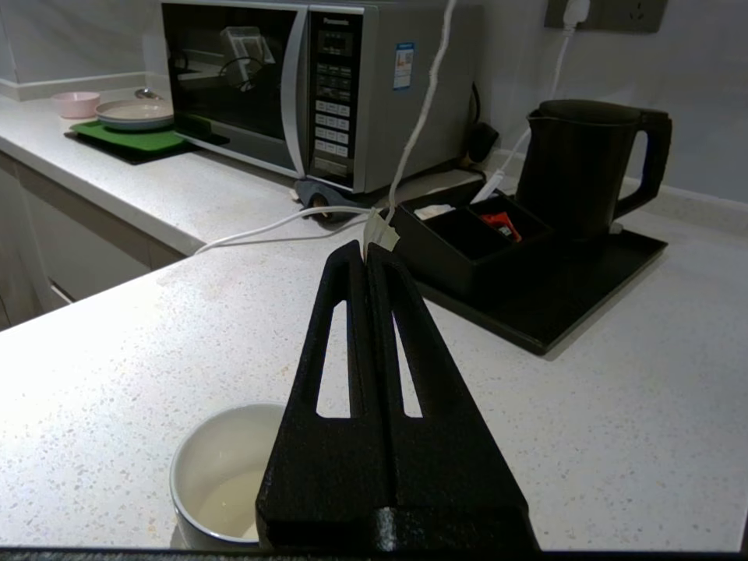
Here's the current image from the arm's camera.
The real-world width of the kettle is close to 16.5 cm.
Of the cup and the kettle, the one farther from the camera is the kettle.
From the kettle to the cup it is 54.0 cm.
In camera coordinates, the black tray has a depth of 56.2 cm.
